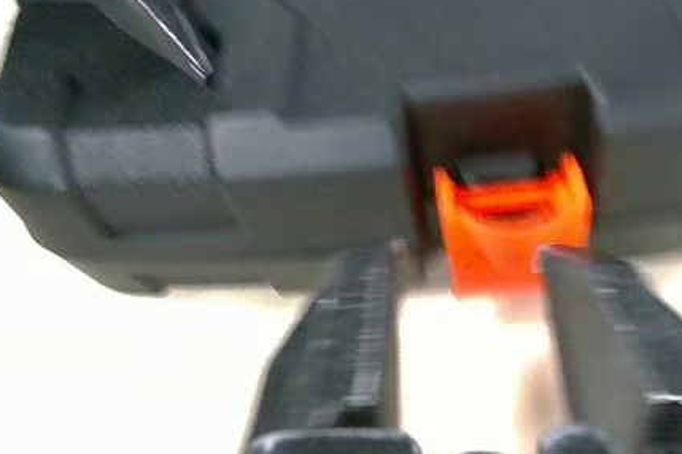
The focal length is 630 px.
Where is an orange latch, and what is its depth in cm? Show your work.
Pixel: (511, 219)
Opposite edges: (443, 236), (590, 218)
Size in the image = √((590 - 443)² + (236 - 218)²) = 148 px
Physical size ≈ 3.2 cm
Distance from the camera = focal length × physical size / size in the image = 630 × 3.2 / 148 = 13.6 cm
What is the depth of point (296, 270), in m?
0.149
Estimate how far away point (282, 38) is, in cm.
13.5
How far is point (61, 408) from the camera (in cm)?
15.4
